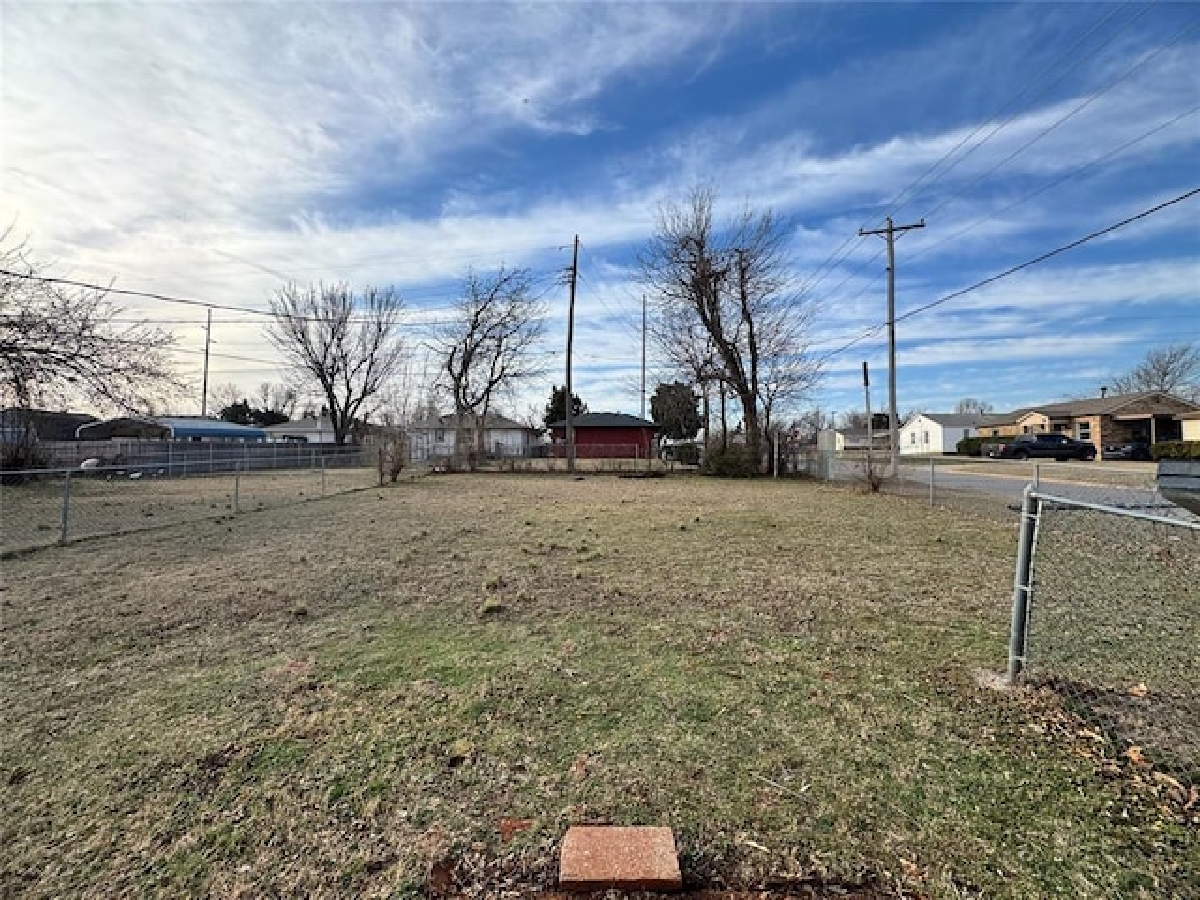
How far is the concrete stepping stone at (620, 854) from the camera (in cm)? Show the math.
Endpoints: (558, 857), (678, 859)
Physical size ≈ 37.8 cm
Size in the image = √((678 - 558)² + (859 - 857)²) = 120 px
Focal length ≈ 600 px
Distance = focal length · physical size / size in the image = 600 · 37.8 / 120 = 189.0 cm
